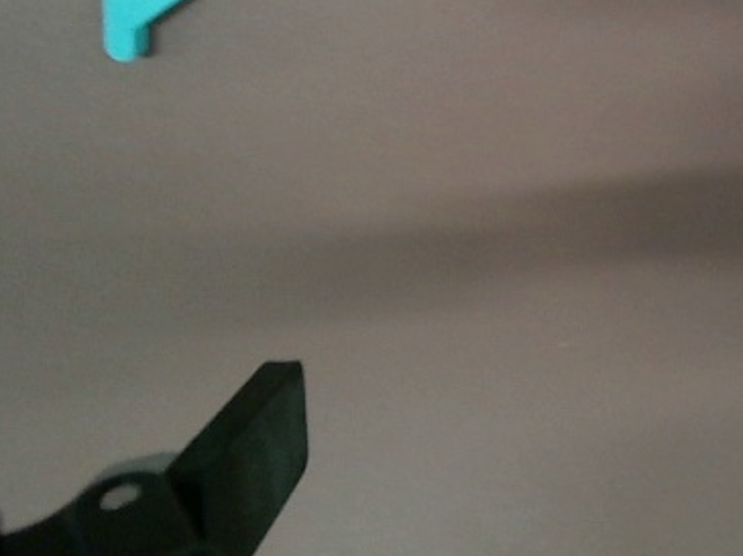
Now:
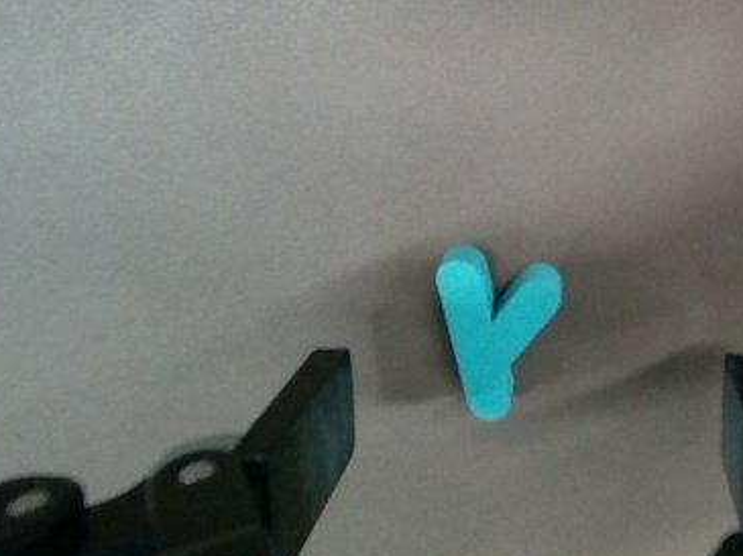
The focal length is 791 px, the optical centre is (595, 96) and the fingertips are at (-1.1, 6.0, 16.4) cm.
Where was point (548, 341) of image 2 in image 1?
[175, 23]
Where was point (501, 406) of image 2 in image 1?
[128, 54]
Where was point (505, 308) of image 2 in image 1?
out of view
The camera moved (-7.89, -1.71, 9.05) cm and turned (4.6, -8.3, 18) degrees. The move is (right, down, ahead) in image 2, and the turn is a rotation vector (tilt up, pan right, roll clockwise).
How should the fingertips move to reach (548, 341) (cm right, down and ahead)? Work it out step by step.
In image 1: (175, 23)
Lens distortion: small
Without the rotation = (175, 23) rotated by (-4.6, 8.3, -18) degrees = (318, 196)
Parallax in x = 318 − 548 = -230 px
Pixels from centre = 318 − 595 = -277 px
Depth = (focal length × move right − pixels from centre × move ahead) ÷ parallax = (791 × (-7.89) − (-277) × 9.05) ÷ (-230) = (-6240.99 − (-2506.85)) ÷ (-230) = -3734.14 ÷ (-230) = 16.2 cm
Right of the camera = (x − centre x) × depth ÷ focal length = (548 − 595) × 16.2 ÷ 791 = -1.0 cm
Down from the camera = (y − centre y) × depth ÷ focal length = (341 − 96) × 16.2 ÷ 791 = 5.0 cm
Offset = (right, down, depth) − fingertips = (-1.0, 5.0, 16.2) − (-1.1, 6.0, 16.4) = (0.1, -1.0, -0.2) cm
Would closing now pinch that exact spot? yes
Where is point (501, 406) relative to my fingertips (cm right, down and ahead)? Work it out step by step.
In image 1: (128, 54)
Lens distortion: small
Without the rotation = (128, 54) rotated by (-4.6, 8.3, -18) degrees = (286, 237)
Parallax in x = 286 − 501 = -215 px
Pixels from centre = 286 − 595 = -309 px
Depth = (focal length × move right − pixels from centre × move ahead) ÷ parallax = (791 × (-7.89) − (-309) × 9.05) ÷ (-215) = (-6240.99 − (-2796.45)) ÷ (-215) = -3444.54 ÷ (-215) = 16.0 cm
Right of the camera = (x − centre x) × depth ÷ focal length = (501 − 595) × 16.0 ÷ 791 = -1.9 cm
Down from the camera = (y − centre y) × depth ÷ focal length = (406 − 96) × 16.0 ÷ 791 = 6.3 cm
Offset = (right, down, depth) − fingertips = (-1.9, 6.3, 16.0) − (-1.1, 6.0, 16.4) = (-0.8, 0.3, -0.4) cm
Would closing now pinch that exact spot? yes
